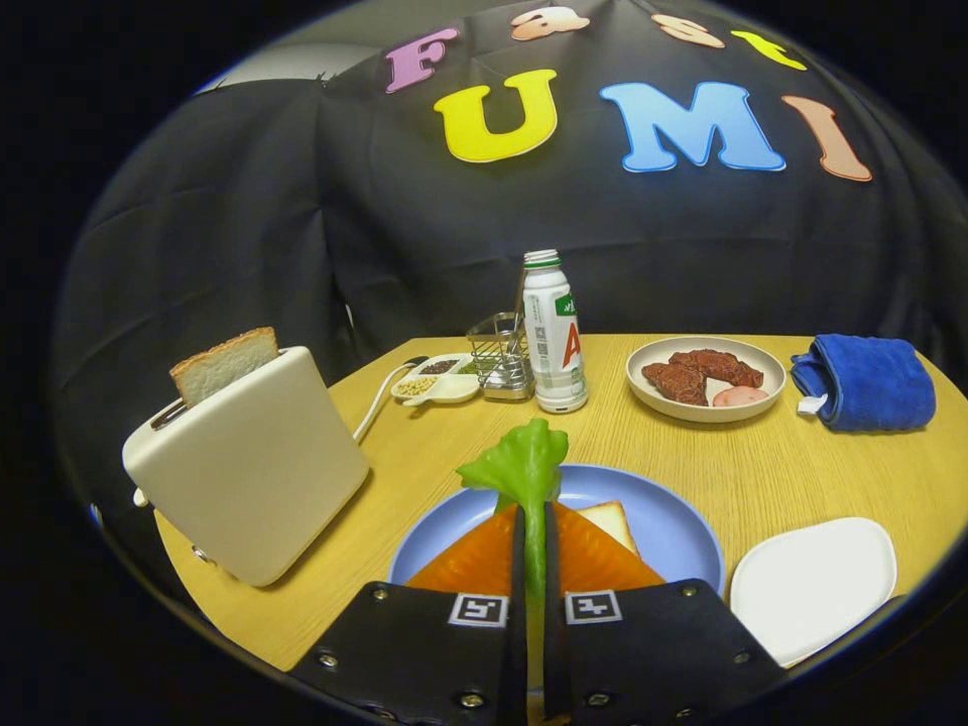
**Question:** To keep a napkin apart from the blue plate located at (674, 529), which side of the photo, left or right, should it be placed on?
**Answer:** Left

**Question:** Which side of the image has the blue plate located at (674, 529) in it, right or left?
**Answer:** Right

